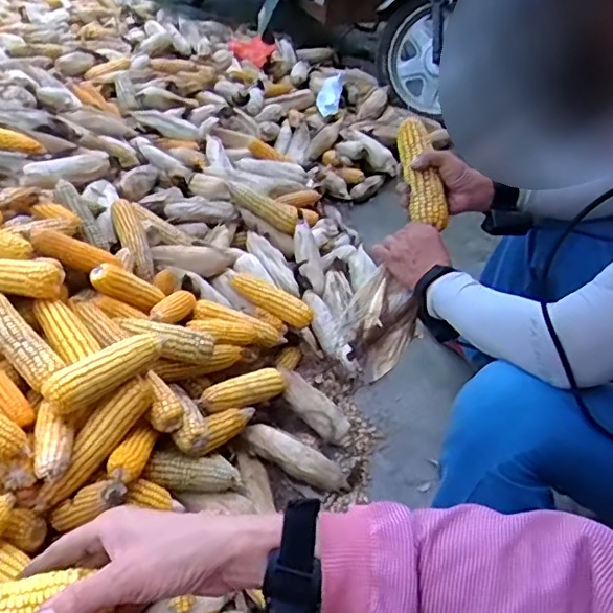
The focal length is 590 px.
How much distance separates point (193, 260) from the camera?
1.160 meters

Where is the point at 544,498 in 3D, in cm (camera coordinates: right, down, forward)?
(25.2, 20.3, 62.2)

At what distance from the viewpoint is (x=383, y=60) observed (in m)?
2.333

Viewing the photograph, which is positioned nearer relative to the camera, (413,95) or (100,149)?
(100,149)

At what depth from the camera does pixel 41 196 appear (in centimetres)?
108.1

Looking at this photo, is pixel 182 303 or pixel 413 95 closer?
pixel 182 303

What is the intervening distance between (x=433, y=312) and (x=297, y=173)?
3.108 feet

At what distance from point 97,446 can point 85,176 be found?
27.25 inches

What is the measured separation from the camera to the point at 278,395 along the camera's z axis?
99.5cm

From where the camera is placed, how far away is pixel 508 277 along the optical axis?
1057mm

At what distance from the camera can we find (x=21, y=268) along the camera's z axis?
0.868 meters

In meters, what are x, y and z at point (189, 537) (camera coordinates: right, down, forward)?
(-0.072, 0.143, 0.364)

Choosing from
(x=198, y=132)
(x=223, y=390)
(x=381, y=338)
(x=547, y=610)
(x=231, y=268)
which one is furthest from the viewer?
(x=198, y=132)

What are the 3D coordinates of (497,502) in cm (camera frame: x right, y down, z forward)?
(20.3, 20.8, 62.5)

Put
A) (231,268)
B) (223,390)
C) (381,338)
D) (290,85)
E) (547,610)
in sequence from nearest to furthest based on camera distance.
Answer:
(547,610)
(381,338)
(223,390)
(231,268)
(290,85)

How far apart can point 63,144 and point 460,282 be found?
95.7 cm

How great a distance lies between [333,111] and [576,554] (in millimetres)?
1801

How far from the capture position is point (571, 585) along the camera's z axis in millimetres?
340

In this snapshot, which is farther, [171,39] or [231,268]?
[171,39]

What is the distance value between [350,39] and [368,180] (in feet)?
3.968

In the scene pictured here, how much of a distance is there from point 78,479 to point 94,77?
4.589 ft

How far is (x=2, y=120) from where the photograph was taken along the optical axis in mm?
1289

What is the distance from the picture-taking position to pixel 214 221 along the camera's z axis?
130.9cm
